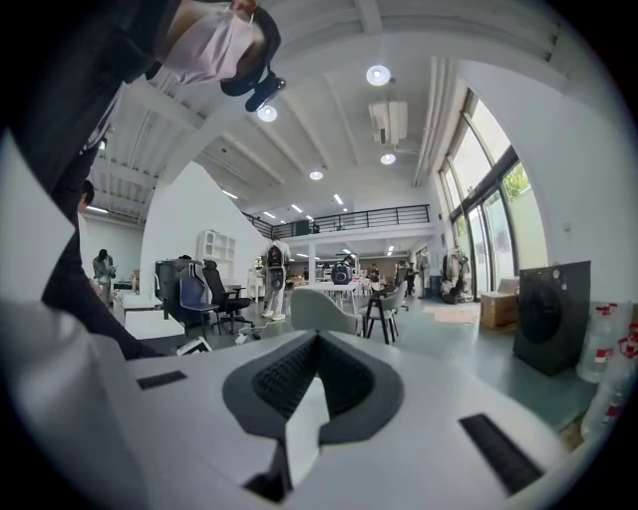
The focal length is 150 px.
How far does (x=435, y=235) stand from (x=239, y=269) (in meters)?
7.26

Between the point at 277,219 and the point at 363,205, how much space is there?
417.8 cm

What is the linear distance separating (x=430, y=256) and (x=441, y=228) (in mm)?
1520

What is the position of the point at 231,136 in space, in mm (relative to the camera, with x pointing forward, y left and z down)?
(4273, 3313, -4353)

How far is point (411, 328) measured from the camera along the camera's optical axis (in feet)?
7.08

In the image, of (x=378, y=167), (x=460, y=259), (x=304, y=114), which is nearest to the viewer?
(x=460, y=259)

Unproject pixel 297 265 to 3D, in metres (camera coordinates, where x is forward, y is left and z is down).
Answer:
(6.921, 1.078, 0.558)

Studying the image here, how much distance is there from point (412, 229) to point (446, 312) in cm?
380.2

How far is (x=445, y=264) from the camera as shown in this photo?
3.87m

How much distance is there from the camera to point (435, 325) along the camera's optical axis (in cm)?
209.2

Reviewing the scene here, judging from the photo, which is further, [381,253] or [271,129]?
[381,253]

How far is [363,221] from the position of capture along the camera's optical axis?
630.1 centimetres

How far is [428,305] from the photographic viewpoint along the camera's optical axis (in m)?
3.59

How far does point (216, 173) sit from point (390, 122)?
24.516 feet

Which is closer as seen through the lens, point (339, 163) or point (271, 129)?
point (271, 129)

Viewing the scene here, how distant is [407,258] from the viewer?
663.6 centimetres

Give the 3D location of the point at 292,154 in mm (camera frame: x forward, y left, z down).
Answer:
(5604, 1182, -4159)

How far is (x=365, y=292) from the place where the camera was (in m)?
5.95

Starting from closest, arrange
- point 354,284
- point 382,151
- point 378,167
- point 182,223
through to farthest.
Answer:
point 354,284
point 182,223
point 382,151
point 378,167

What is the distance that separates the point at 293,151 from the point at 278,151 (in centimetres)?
63.1

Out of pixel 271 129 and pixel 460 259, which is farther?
pixel 271 129

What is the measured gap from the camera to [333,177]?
262.74 inches

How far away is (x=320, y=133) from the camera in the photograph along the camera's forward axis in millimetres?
4804
